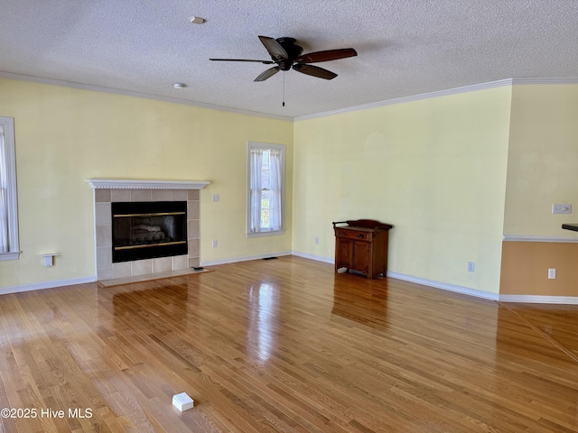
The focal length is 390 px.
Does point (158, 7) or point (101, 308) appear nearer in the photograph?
point (158, 7)

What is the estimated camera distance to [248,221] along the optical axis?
22.9 ft

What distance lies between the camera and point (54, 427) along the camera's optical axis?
87.6 inches

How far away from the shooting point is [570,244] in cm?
456

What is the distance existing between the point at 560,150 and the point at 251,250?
4.80 metres

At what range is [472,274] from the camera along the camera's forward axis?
16.4ft

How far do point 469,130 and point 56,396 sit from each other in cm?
504

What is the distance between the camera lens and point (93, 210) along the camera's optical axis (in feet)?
17.5

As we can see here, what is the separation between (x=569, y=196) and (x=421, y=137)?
6.24 feet

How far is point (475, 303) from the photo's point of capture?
15.3 ft

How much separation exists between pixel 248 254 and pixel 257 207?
2.89 feet

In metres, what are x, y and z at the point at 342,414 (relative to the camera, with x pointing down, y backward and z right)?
(1.21, -2.38, 0.33)

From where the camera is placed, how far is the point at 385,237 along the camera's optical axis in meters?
5.90

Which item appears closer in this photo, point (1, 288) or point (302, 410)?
point (302, 410)

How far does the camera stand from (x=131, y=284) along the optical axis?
17.4 ft

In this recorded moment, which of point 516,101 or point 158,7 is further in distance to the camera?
point 516,101

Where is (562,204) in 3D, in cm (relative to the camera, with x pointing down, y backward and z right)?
(-14, -455, 317)

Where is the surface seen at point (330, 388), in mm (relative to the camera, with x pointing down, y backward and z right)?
(1181, -2688, 288)

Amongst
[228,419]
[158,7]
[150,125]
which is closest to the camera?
[228,419]

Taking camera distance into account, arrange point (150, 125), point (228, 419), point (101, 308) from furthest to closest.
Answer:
point (150, 125)
point (101, 308)
point (228, 419)

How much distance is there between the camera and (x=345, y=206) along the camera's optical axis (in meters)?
6.64

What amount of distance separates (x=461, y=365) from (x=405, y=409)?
2.81ft

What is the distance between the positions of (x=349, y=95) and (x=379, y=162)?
46.1 inches
